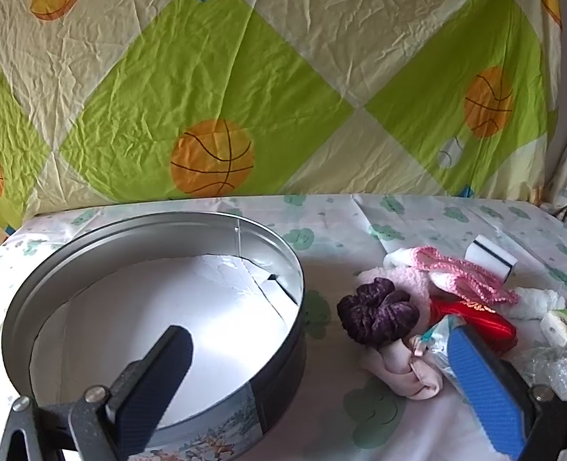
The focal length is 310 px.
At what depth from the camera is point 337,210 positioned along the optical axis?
0.509 m

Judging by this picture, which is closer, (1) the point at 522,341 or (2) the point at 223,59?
(1) the point at 522,341

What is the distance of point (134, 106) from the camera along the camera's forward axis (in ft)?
1.442

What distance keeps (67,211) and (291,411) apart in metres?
0.593

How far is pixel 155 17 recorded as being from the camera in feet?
1.225

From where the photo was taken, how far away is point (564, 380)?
0.482ft

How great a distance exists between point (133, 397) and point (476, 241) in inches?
12.91

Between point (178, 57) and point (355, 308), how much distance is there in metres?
0.444

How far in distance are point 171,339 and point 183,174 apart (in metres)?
0.458

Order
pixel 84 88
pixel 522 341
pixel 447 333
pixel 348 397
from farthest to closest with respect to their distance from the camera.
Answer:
1. pixel 84 88
2. pixel 522 341
3. pixel 348 397
4. pixel 447 333

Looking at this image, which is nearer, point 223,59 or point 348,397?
point 348,397

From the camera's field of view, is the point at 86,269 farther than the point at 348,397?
Yes

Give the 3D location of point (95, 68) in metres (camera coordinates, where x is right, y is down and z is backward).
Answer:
(-0.326, -0.272, -0.395)

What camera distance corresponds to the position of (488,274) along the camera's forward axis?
0.784ft

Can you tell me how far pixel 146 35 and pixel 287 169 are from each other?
0.346m

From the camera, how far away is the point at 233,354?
0.769 feet

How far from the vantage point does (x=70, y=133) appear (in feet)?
1.444

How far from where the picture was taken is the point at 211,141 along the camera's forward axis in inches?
19.19

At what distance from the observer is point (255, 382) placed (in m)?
0.146

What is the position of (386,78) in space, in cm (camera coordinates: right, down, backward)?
(16.9, -26.2, -45.9)

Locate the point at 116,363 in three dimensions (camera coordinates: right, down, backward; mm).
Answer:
(-144, 109, -216)

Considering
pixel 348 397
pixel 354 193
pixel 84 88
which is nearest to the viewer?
pixel 348 397

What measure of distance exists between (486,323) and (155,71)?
0.537m
